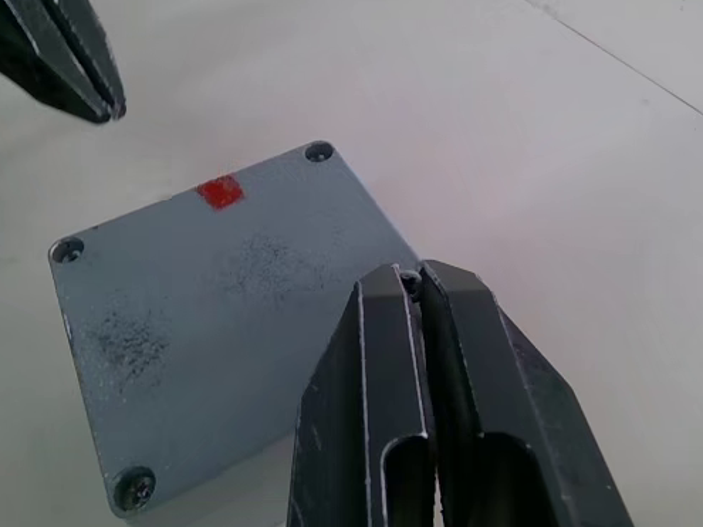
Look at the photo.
In this picture, how far from the camera is point 325,185? Say it as you would aloud. -> fourteen centimetres
In this picture, how far from the camera is point 124,316? Say it as you would aloud. -> twelve centimetres
In this picture, how far from the camera is point 120,466? Say it as you would aloud. -> ten centimetres
In this picture, how far from the camera is point 330,280? Say it as you would aloud. -> thirteen centimetres
In this picture, how far from the camera is point 504,338? Say it as you would aloud. -> seven centimetres
In this picture, how far from the camera is point 51,73? Say it as you would aloud. -> twelve centimetres
What depth does the camera see point 482,360 at? Say it as you would aloud. -> seven centimetres
How far does point 325,185 sit from point 124,316? Say it as you would aloud. -> six centimetres
